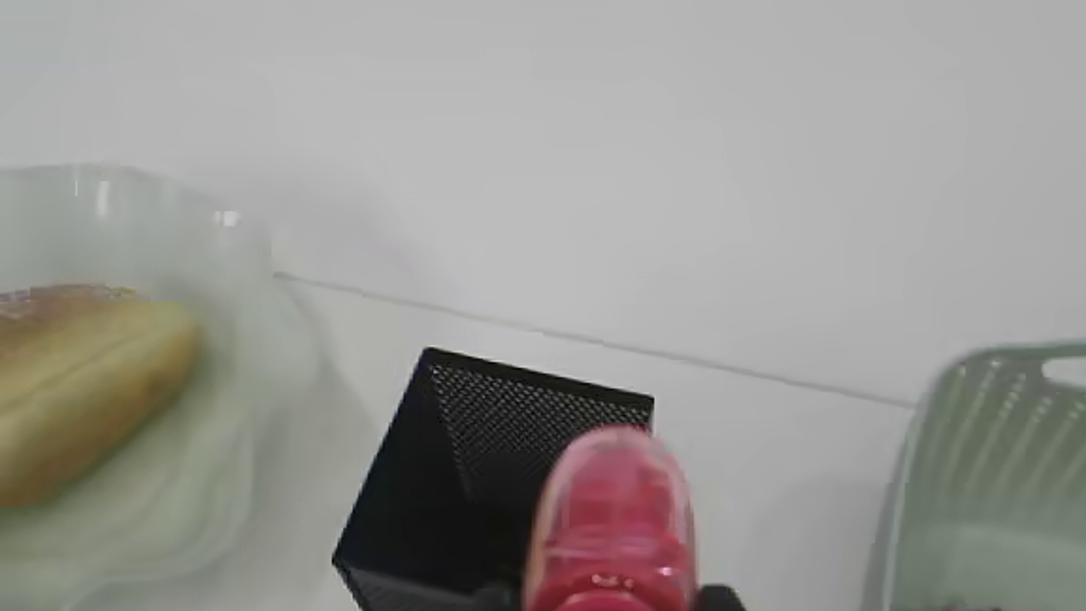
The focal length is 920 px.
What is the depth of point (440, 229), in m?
0.444
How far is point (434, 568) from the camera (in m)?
0.252
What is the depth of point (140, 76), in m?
0.497
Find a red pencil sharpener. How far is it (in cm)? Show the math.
Pixel: (604, 594)
Edge pixels: (522, 593), (691, 605)
Apparent span = sqrt((691 - 522)**2 + (605 - 593)**2) = 169 px
Real span ~ 1.9 cm
Depth = focal length * real span / apparent span = 920 * 1.9 / 169 = 10.3 cm
